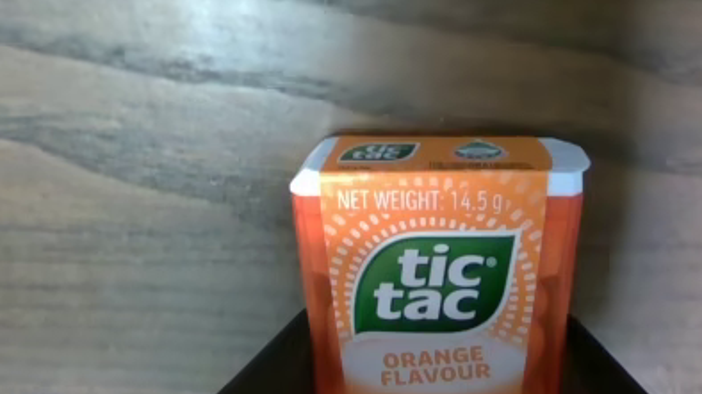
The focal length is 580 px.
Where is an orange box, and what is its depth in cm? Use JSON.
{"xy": [440, 216], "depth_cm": 7.4}
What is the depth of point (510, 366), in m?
0.08
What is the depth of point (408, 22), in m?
0.09
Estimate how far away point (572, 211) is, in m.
0.08
